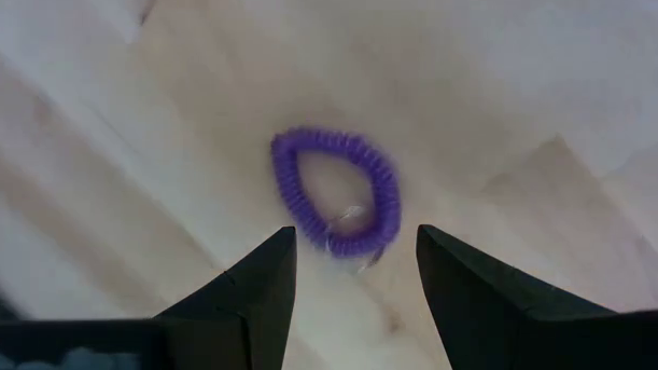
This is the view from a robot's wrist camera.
In this image, the depth of pixel (65,165) is roughly 160 mm.
Behind pixel (181,104), at a greater camera distance, sits pixel (313,362), by 37 mm.
Going straight from pixel (65,165) to pixel (181,104) covers 74 mm.
The distance between the lens and pixel (360,204) is 132 mm.
